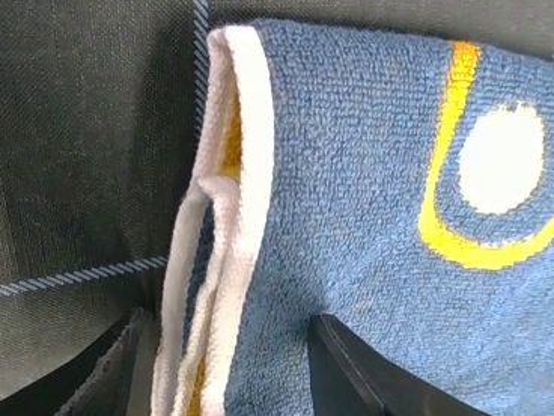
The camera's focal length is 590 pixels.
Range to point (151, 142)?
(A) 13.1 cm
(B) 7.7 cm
(A)
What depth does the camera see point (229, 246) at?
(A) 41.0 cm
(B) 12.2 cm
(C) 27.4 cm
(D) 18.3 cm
(B)
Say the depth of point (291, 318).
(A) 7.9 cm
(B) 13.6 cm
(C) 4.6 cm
(B)
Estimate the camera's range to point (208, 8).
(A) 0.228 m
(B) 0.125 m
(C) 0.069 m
(B)
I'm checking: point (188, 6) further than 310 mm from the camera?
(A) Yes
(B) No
(B)
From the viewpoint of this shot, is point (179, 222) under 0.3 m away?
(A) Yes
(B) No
(A)
